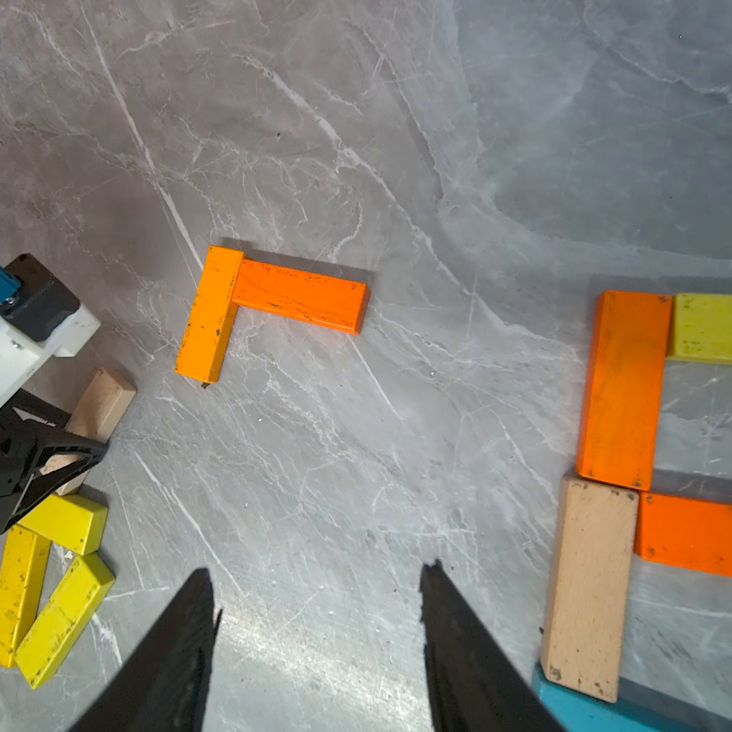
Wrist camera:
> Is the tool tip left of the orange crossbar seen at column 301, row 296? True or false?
false
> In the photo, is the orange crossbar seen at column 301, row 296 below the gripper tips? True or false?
false
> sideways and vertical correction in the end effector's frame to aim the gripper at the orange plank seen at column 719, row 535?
right: 178 mm, then down: 60 mm
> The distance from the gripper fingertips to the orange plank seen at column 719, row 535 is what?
approximately 200 mm
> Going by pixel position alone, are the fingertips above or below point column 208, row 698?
above
